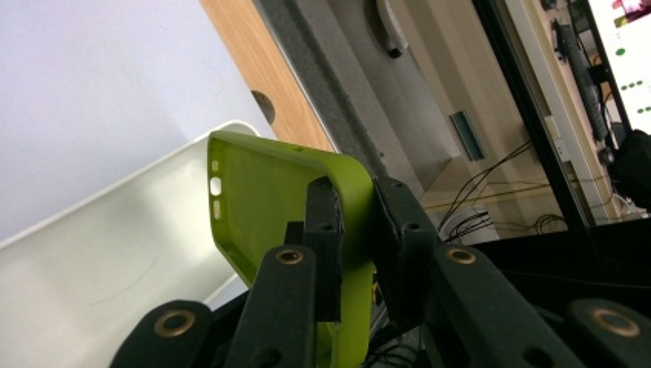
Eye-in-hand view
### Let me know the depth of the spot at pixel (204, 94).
35 cm

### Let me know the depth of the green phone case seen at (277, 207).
18 cm

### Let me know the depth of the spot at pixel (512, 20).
105 cm

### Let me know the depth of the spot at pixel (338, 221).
8 cm

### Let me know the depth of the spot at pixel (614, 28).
121 cm

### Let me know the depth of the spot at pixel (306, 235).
8 cm

